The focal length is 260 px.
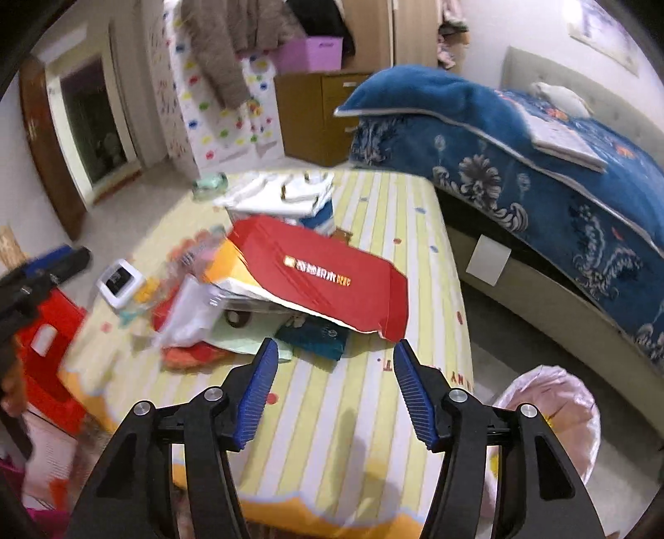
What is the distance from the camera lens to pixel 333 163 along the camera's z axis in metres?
1.410

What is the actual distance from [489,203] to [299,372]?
46.1 cm

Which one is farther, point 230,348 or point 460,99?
point 460,99

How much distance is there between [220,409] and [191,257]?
194mm

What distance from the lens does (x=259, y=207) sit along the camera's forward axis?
0.743 feet

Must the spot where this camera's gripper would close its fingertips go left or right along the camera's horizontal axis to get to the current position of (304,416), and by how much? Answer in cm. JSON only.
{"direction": "left", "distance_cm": 2.3}

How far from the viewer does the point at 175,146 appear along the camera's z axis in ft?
4.476

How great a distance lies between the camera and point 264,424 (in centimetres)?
15.9

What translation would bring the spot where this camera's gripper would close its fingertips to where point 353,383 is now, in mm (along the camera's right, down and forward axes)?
(13, 39, 51)

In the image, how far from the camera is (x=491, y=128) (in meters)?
0.316

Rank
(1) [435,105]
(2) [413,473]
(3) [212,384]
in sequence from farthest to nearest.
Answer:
(1) [435,105]
(3) [212,384]
(2) [413,473]

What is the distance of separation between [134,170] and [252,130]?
2136 millimetres

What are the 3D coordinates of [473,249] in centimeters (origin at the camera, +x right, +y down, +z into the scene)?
(31.3, -7.4, 52.0)

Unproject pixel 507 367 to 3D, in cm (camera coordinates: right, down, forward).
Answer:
(47.9, 23.7, 56.8)

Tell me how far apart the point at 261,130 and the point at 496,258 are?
1.510 metres

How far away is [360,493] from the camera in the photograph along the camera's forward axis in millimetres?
124

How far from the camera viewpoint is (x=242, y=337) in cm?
18.7

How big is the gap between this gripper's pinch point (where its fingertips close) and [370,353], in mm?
75

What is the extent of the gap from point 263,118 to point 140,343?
62.41 inches

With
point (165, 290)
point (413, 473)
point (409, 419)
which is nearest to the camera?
point (413, 473)

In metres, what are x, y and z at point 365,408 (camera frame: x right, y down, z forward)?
(0.021, 0.090, 0.166)

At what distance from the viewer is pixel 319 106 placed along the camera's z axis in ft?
3.745

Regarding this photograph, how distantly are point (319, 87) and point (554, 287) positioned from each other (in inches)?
52.31

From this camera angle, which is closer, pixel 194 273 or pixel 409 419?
pixel 409 419

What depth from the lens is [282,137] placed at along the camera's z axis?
1509mm

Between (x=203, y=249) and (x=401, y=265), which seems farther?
(x=401, y=265)

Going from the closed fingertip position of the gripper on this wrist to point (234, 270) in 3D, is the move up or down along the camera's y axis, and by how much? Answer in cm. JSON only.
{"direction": "up", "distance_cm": 4.4}
